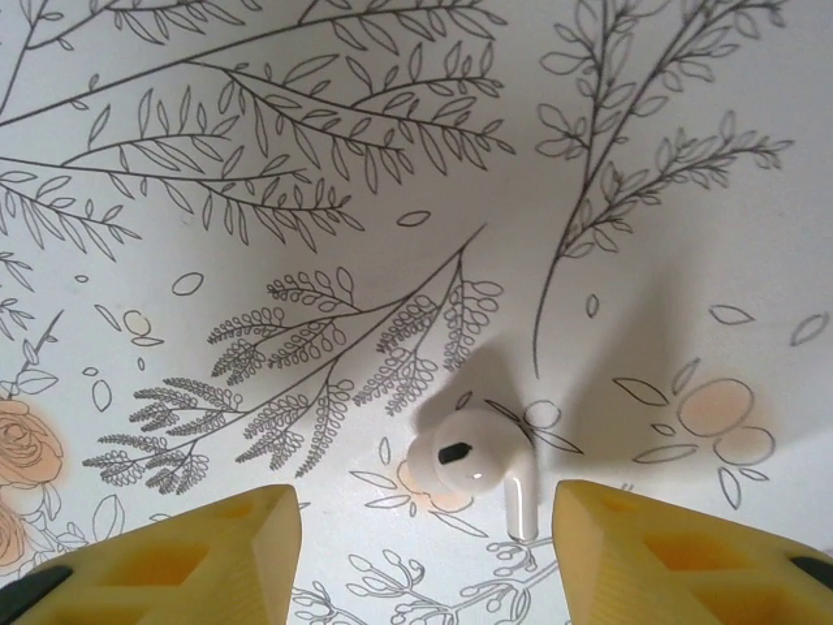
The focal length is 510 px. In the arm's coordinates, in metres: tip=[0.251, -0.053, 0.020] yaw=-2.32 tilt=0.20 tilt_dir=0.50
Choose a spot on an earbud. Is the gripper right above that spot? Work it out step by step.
Earbud: pixel (475, 449)
Going straight down, the gripper lands at: (432, 481)
Error right in the image ≈ 0.008 m
Error up in the image ≈ 0.009 m
Image right, in the arm's axes = (cos(yaw), sin(yaw)) = (cos(-2.32), sin(-2.32)) = (-0.681, -0.732)
Image up, in the arm's axes = (-sin(yaw), cos(yaw)) = (0.732, -0.681)
Move = error right · image right + error up · image up = 0.008 · (-0.681, -0.732) + 0.009 · (0.732, -0.681) = (0.001, -0.012) m
New position = tip + move = (0.251, -0.053) + (0.001, -0.012) = (0.252, -0.065) m
Length of the move = √(0.001² + (-0.012)²) = 0.012 m
Lined up (within 0.02 m)? 0.012 < 0.02, so yes
